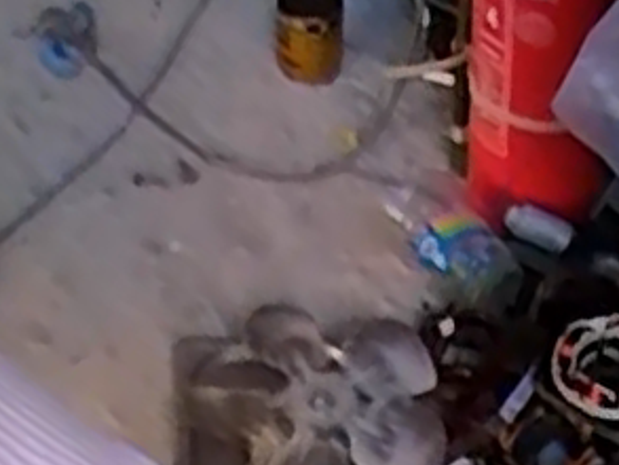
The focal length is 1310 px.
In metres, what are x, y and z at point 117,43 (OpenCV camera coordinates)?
(-0.191, -0.190, 1.347)

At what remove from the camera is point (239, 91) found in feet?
4.377

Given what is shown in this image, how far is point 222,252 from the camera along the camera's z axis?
115.3 cm

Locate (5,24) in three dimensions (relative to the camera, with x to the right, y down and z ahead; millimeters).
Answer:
(-304, -211, 1373)

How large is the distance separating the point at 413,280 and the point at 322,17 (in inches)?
11.24

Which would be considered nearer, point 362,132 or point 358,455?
point 358,455

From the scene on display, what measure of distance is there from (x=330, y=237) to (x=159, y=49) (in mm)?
316

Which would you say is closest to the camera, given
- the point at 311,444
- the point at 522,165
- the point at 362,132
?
the point at 311,444

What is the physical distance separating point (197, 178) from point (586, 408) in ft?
1.576

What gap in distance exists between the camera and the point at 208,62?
4.484ft

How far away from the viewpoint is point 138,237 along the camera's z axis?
3.863ft

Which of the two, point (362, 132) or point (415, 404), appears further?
point (362, 132)

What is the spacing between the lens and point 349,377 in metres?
0.976

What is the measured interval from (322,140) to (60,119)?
246mm

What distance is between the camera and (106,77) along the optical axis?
4.301ft

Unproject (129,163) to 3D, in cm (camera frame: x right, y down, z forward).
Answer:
(-16.4, -6.4, 124.3)

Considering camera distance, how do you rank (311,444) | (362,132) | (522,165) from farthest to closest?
(362,132)
(522,165)
(311,444)

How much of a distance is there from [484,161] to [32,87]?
459 millimetres

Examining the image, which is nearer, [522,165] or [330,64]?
[522,165]

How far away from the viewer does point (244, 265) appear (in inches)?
44.85

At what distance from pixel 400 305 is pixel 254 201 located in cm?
18.7

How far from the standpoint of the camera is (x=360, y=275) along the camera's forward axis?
1135 mm

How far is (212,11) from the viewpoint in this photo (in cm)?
140.2
